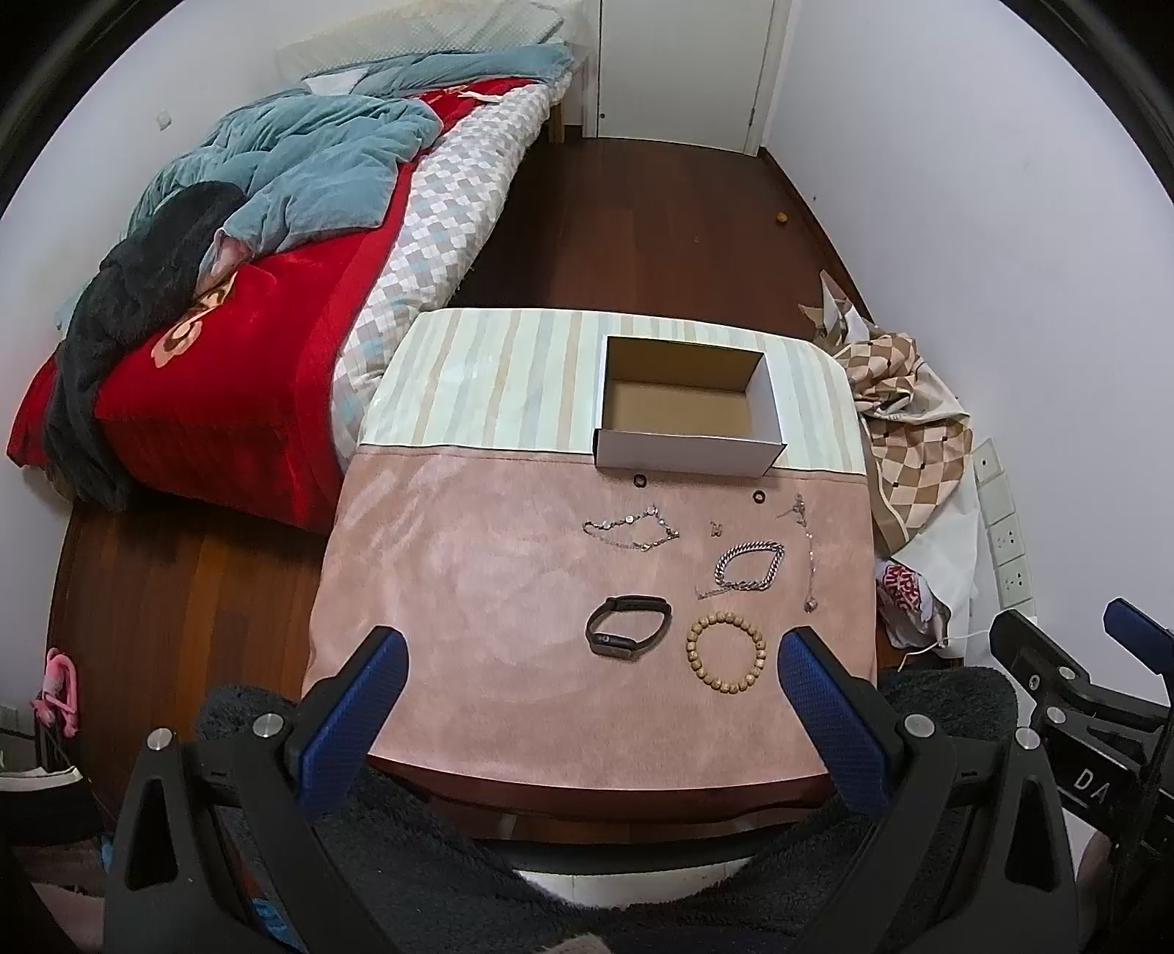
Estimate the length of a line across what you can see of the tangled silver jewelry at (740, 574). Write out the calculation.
Actual size ≈ 4.5 cm
Opposite edges: (736, 545), (743, 591)
Size in pixels = √((743 − 736)² + (591 − 545)²) = 47 px
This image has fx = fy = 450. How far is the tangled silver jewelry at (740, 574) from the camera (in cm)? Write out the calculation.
Distance = focal length × actual size / size in pixels = 450 × 4.5 / 47 = 43.1 cm
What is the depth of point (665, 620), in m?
0.389
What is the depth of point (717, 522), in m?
0.434
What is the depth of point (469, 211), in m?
0.673
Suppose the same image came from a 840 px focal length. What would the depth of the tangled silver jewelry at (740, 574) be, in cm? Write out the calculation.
Distance = focal length × actual size / size in pixels = 840 × 4.5 / 47 = 80.4 cm
